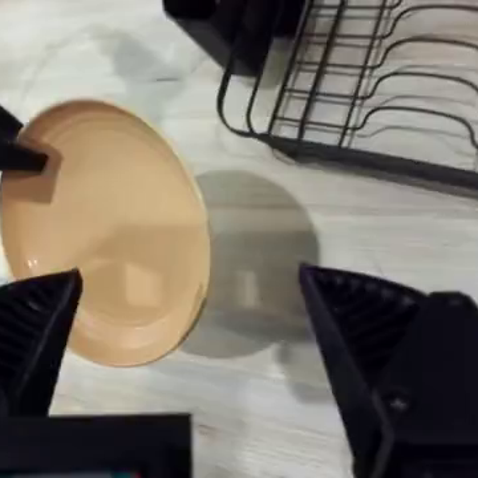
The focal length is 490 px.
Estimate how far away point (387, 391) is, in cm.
11.6
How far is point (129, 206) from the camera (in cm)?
31.5
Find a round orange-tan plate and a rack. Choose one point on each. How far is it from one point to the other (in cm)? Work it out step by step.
Round orange-tan plate: pixel (105, 217), depth ≈ 32.8 cm
Rack: pixel (438, 92), depth ≈ 39.6 cm
Gap in the image plane ≈ 28.1 cm
Depth gap = 39.6 - 32.8 = 6.8 cm
Straight-line distance = √(gap in the image plane² + depth gap²) = √(28.1² + 6.8²) = 28.9 cm
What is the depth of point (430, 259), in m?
0.381
